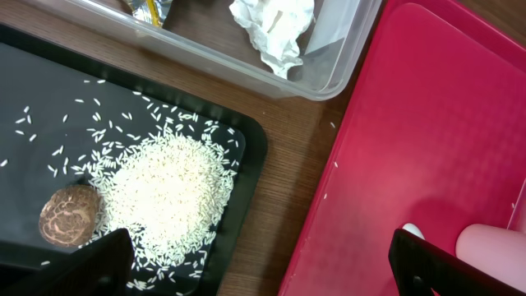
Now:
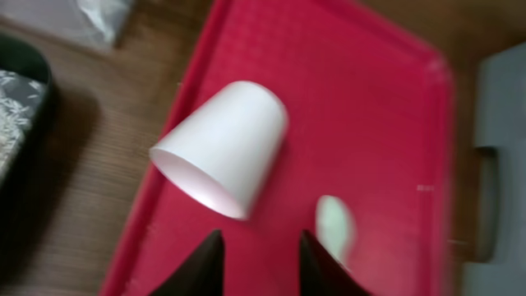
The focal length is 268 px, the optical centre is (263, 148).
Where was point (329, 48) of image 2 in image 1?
[459, 76]
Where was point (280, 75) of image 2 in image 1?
[411, 109]
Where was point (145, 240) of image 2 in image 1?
[302, 247]
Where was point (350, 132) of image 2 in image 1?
[461, 161]
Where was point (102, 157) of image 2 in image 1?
[274, 186]
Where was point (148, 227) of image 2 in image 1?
[305, 238]
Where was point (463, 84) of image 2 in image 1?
out of view
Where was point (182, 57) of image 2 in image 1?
hidden
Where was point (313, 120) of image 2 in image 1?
[432, 151]
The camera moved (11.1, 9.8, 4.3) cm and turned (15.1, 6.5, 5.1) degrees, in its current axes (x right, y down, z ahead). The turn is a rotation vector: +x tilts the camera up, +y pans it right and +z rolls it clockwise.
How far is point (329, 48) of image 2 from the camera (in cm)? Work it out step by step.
Match in image 1: (459, 76)
Lens distortion: small
With the camera's turn undone = (459, 76) rotated by (-15.1, -6.5, -5.1) degrees = (406, 137)
Parallax in y = 137 - 48 = 89 px
Pixels from centre = 137 - 148 = -11 px
Depth = (focal length * move down - pixels from centre * move ahead) / parallax = (268 * 9.8 - (-11) * 4.3) / 89 = (2626.4 - (-47.3)) / 89 = 2673.7 / 89 = 30.0 cm
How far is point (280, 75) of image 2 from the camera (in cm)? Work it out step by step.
Match in image 1: (411, 109)
Lens distortion: small
With the camera's turn undone = (411, 109) rotated by (-15.1, -6.5, -5.1) degrees = (372, 169)
Parallax in y = 169 - 75 = 94 px
Pixels from centre = 169 - 148 = 21 px
Depth = (focal length * move down - pixels from centre * move ahead) / parallax = (268 * 9.8 - 21 * 4.3) / 94 = (2626.4 - 90.3) / 94 = 2536.1 / 94 = 27.0 cm
